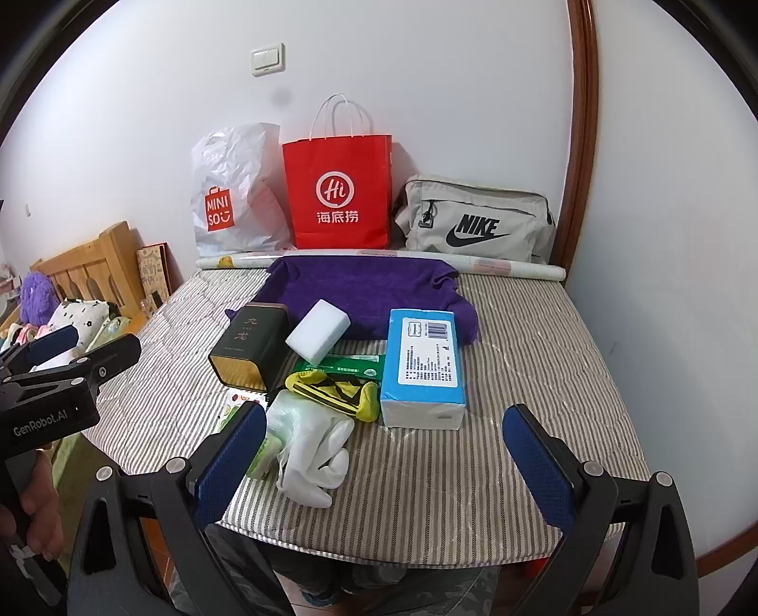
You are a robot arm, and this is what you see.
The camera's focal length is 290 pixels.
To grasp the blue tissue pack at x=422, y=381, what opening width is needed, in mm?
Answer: 86
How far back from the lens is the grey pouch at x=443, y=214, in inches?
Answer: 23.1
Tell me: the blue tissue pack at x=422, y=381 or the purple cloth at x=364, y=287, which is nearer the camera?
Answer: blue tissue pack
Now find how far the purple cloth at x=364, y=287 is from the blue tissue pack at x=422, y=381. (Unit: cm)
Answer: 28.7
